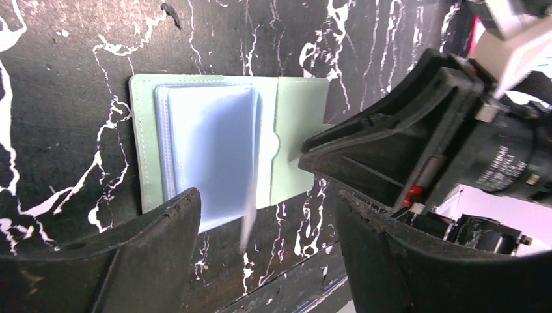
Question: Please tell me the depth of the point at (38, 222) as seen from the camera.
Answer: About 13.7 cm from the camera.

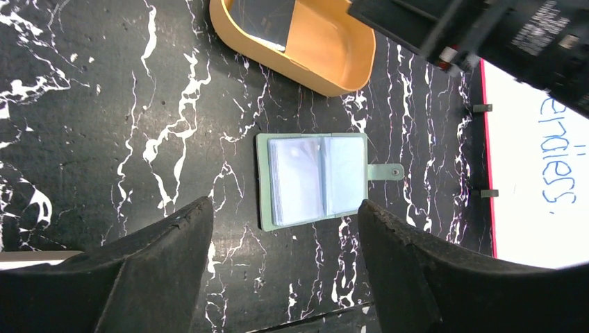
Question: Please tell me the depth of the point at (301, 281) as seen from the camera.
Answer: About 35.0 cm from the camera.

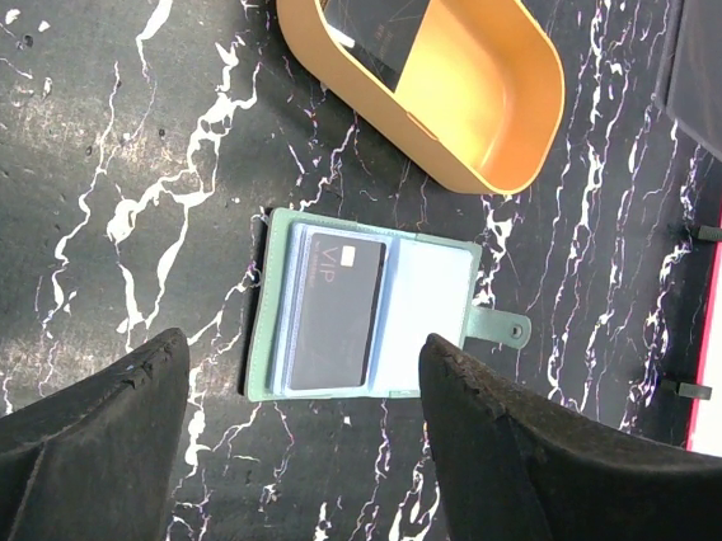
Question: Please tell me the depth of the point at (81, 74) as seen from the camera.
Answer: About 22.5 cm from the camera.

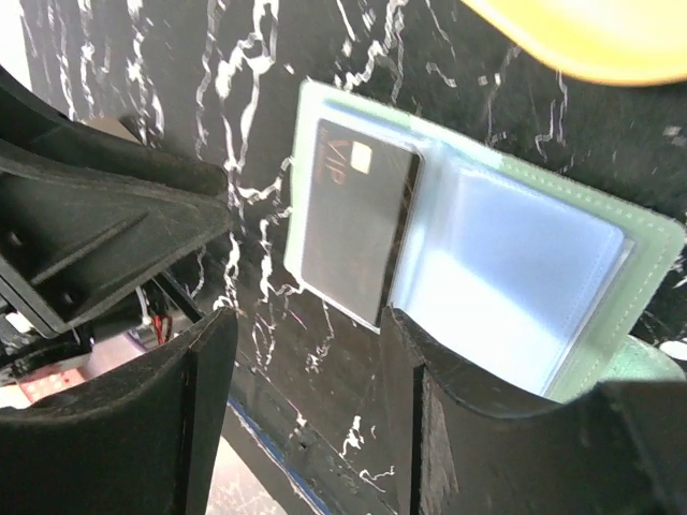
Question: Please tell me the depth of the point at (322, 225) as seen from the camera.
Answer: About 22.0 cm from the camera.

